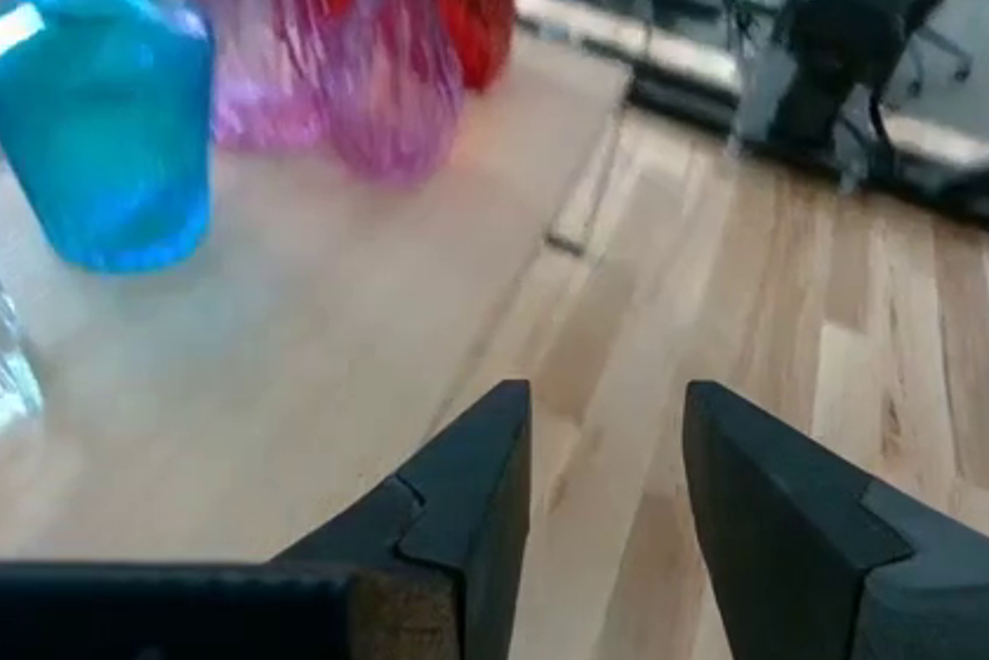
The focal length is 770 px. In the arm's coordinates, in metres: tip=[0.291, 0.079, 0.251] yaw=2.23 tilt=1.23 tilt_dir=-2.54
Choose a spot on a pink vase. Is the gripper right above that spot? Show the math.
Pink vase: at (394, 64)
Going straight down, the gripper lands: below the picture
Offset right in the picture: about -0.062 m
Offset up in the picture: about 0.205 m
Picture right, in the arm's axes = (cos(yaw), sin(yaw)) = (cos(2.23), sin(2.23)) = (-0.612, 0.790)
Picture up, in the arm's axes = (-sin(yaw), cos(yaw)) = (-0.790, -0.612)
Move = offset right * picture right + offset up * picture up = -0.062 * (-0.612, 0.790) + 0.205 * (-0.790, -0.612) = (-0.124, -0.174) m
Goal = tip + move = (0.291, 0.079) + (-0.124, -0.174) = (0.167, -0.095) m
Length of the move = sqrt((-0.124)^2 + (-0.174)^2) = 0.214 m
Lined up (within 0.02 m)? 0.214 >= 0.02, so no
